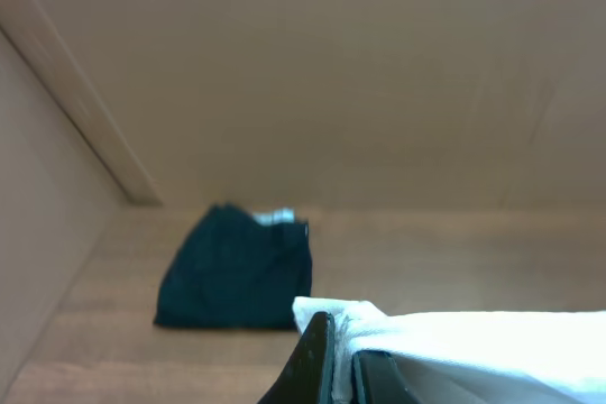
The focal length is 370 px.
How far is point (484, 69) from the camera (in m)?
0.609
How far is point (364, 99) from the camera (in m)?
0.656
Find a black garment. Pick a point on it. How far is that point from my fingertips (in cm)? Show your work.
Where the fingertips would meet: at (340, 332), depth ~ 9.5 cm
Black garment: at (238, 275), depth ~ 70.8 cm
Forward = object depth - fingertip depth = 70.8 - 9.5 = 61.3 cm
Right of the fingertips ~ -20.4 cm
Down from the fingertips ~ 10.7 cm
Total distance = sqrt(forward**2 + right**2 + down**2) = sqrt(61.3**2 + (-20.4)**2 + 10.7**2) = 65.5 cm
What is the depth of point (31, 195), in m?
0.643
